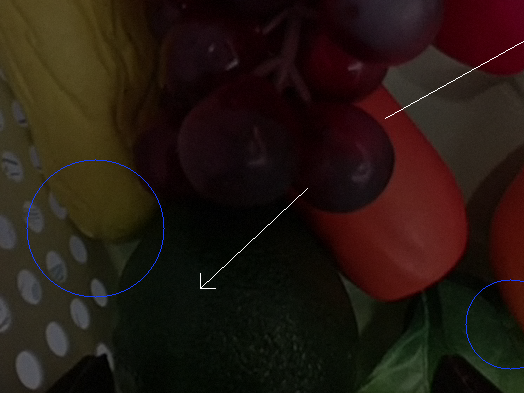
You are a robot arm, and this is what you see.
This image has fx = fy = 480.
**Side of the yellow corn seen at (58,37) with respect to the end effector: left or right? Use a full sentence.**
To grasp the yellow corn seen at (58,37), the jaws have to slide left.

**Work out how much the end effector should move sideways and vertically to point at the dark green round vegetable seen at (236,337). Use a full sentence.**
Lining up the fingers on the dark green round vegetable seen at (236,337) means moving them 0.8cm left and 0.7cm up.

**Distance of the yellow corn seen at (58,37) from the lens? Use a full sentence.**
The distance from the camera to the yellow corn seen at (58,37) is 10.6cm.

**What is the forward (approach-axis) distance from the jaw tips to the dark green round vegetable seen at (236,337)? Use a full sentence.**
Along the gripper's pointing direction, the dark green round vegetable seen at (236,337) lies ahead of the fingertips by 0.8cm.

